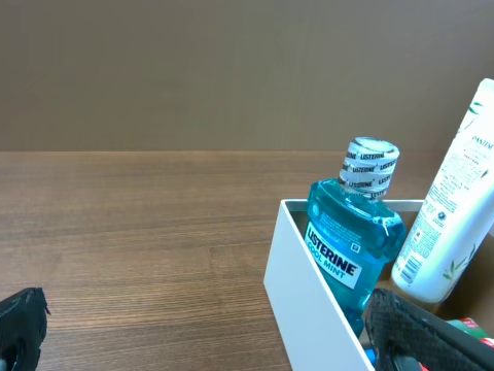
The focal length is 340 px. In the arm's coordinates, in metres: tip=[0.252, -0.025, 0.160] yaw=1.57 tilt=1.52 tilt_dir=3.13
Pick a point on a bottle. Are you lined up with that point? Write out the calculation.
Bottle: at (352, 242)
Going straight down, the gripper lands: below the picture
Error right in the picture: about 0.106 m
Error up in the picture: about 0.116 m
Picture right, in the arm's axes = (cos(yaw), sin(yaw)) = (cos(1.57), sin(1.57)) = (0.001, 1.000)
Picture up, in the arm's axes = (-sin(yaw), cos(yaw)) = (-1.000, 0.001)
Move = error right * picture right + error up * picture up = 0.106 * (0.001, 1.000) + 0.116 * (-1.000, 0.001) = (-0.116, 0.106) m
Goal = tip + move = (0.252, -0.025) + (-0.116, 0.106) = (0.136, 0.081) m
Distance to move = sqrt((-0.116)^2 + 0.106^2) = 0.157 m
Lined up (within 0.02 m)? 0.157 >= 0.02, so no
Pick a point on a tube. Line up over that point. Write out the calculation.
Tube: at (465, 186)
Going straight down, the gripper lands: below the picture
Error right in the picture: about 0.203 m
Error up in the picture: about 0.156 m
Picture right, in the arm's axes = (cos(yaw), sin(yaw)) = (cos(1.57), sin(1.57)) = (0.001, 1.000)
Picture up, in the arm's axes = (-sin(yaw), cos(yaw)) = (-1.000, 0.001)
Move = error right * picture right + error up * picture up = 0.203 * (0.001, 1.000) + 0.156 * (-1.000, 0.001) = (-0.156, 0.203) m
Goal = tip + move = (0.252, -0.025) + (-0.156, 0.203) = (0.096, 0.178) m
Distance to move = sqrt((-0.156)^2 + 0.203^2) = 0.256 m
Lined up before the move (within 0.02 m)? 0.256 >= 0.02, so no
